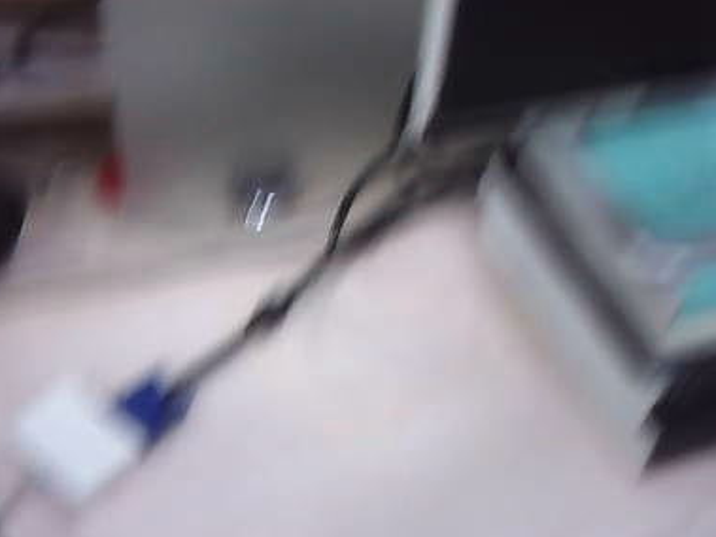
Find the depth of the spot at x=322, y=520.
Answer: The spot at x=322, y=520 sits about 17.2 in away.
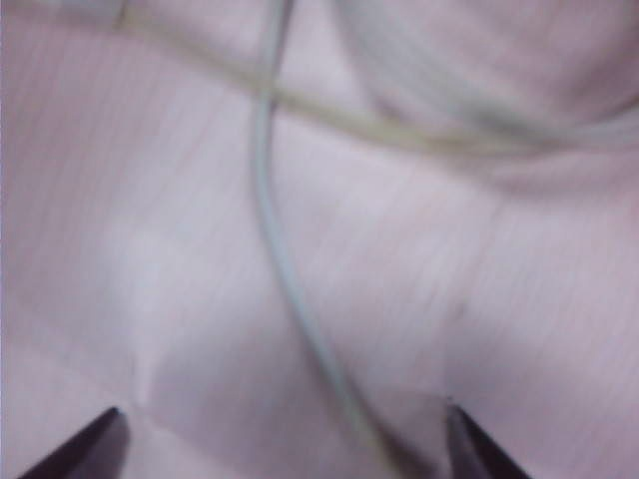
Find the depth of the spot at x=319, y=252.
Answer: The spot at x=319, y=252 sits about 3.8 in away.
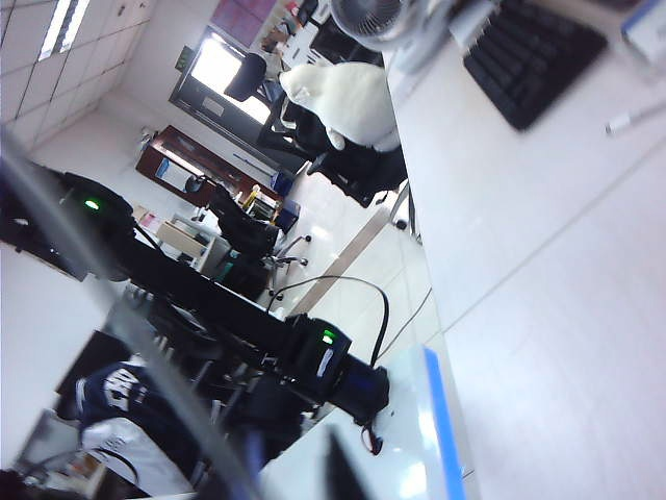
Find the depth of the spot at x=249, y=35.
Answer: The spot at x=249, y=35 sits about 209.3 in away.
